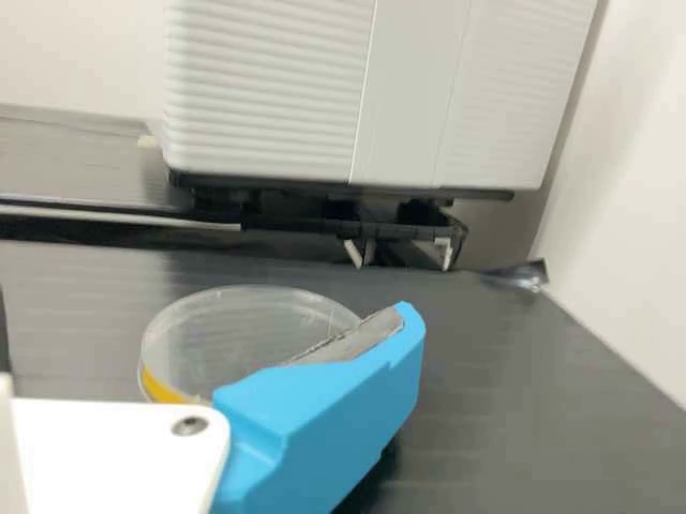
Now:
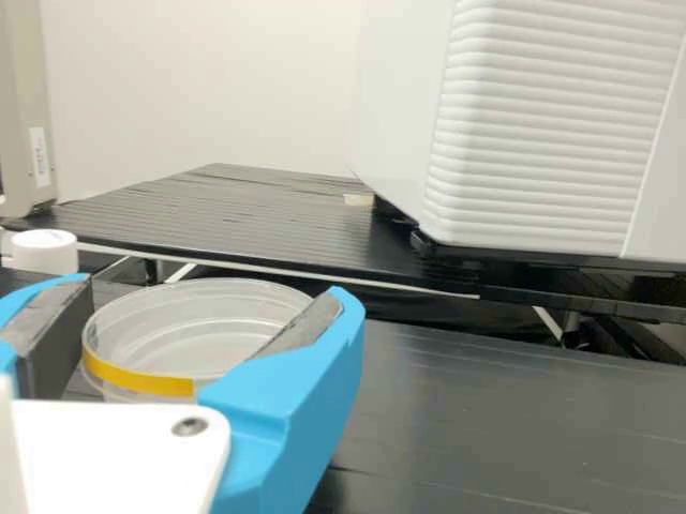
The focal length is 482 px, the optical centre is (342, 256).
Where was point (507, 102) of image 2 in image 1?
[217, 25]
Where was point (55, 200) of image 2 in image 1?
out of view
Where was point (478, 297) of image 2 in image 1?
[240, 225]
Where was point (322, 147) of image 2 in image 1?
[126, 86]
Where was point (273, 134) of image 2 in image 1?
[67, 70]
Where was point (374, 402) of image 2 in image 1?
[42, 319]
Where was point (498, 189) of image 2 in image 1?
[224, 115]
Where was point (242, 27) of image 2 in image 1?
out of view
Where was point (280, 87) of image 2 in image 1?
[69, 16]
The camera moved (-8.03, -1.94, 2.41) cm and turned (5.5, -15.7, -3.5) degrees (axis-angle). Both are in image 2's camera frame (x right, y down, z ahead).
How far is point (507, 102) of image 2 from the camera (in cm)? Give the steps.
Match in image 1: (217, 25)
Lens distortion: small
Without the rotation = (217, 25) rotated by (-5.5, 15.7, 3.5) degrees = (366, 82)
Parallax in x = 366 − 507 = -141 px
Pixels from centre = 366 − 342 = 24 px
Depth = (focal length × move right − pixels from centre × move ahead) / parallax = (482 × (-8.03) − 24 × 2.41) / (-141) = (-3870.46 − 57.84) / (-141) = -3928.3 / (-141) = 27.9 cm
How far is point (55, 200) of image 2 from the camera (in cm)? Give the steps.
Match in image 1: out of view, so can't triangulate
Estimated depth ≈ 45.5 cm
